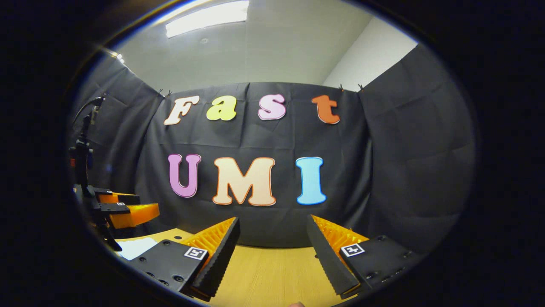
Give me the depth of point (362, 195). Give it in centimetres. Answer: Depth: 71.3 centimetres.
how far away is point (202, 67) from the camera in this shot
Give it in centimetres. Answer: Point (202, 67) sits about 158.2 centimetres away.
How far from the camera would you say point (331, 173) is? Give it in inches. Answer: 29.3 inches.
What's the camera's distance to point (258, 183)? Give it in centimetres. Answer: 71.9 centimetres.
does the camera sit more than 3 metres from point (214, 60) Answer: no
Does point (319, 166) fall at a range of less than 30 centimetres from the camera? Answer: no
